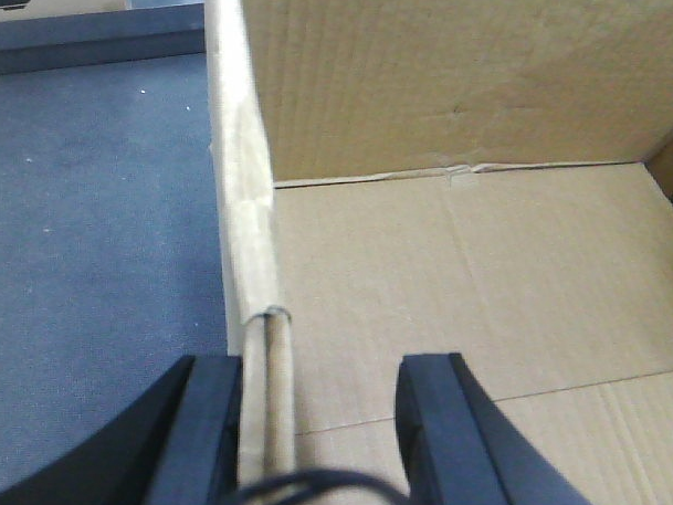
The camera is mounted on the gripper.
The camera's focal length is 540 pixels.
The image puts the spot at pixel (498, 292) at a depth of 0.323 meters.
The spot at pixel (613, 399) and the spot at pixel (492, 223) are 0.117 meters apart.
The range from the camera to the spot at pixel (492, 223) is 0.346 meters.
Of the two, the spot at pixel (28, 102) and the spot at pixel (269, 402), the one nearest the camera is the spot at pixel (269, 402).
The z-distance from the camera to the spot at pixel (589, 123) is 0.340 meters.
